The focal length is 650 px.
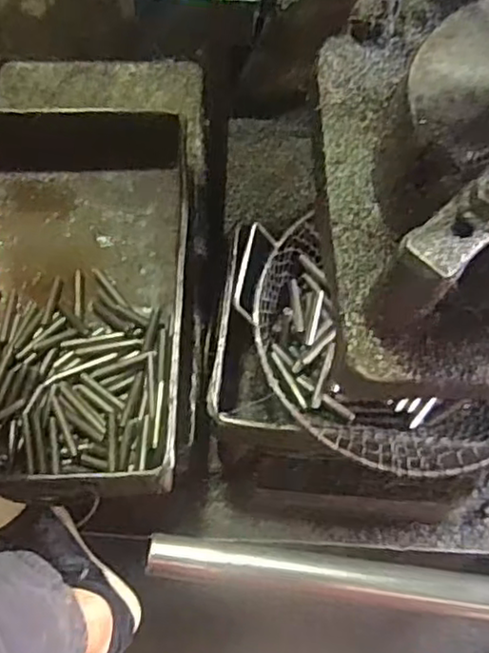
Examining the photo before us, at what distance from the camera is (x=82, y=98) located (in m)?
0.93

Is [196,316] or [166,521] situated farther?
[166,521]

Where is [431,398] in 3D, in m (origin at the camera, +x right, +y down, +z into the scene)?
(0.210, 0.080, 0.762)

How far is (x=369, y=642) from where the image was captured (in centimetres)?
122.1

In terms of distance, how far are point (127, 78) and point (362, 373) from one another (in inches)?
28.46

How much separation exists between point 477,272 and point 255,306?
0.33 metres

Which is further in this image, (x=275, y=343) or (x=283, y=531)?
(x=283, y=531)

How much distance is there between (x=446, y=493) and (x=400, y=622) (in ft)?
1.74

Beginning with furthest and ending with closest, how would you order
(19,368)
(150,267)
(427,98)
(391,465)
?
(150,267) > (19,368) > (391,465) > (427,98)

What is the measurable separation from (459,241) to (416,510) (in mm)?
578

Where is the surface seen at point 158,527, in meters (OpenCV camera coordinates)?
(-0.121, 0.279, 0.903)

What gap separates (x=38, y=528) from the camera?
31.01 inches

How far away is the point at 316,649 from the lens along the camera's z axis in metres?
1.21

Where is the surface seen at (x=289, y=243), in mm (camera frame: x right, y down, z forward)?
(51, -98, 763)

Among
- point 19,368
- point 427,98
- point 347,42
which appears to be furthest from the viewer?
point 19,368

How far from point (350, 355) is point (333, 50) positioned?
0.25 m

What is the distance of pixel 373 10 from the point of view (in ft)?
1.60

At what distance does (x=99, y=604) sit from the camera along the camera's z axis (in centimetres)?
74.7

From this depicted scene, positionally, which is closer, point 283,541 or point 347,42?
point 347,42

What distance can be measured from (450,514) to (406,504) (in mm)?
95

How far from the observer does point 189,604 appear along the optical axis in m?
1.18

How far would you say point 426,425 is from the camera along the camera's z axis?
2.384 ft

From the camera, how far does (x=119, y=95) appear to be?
0.93 metres
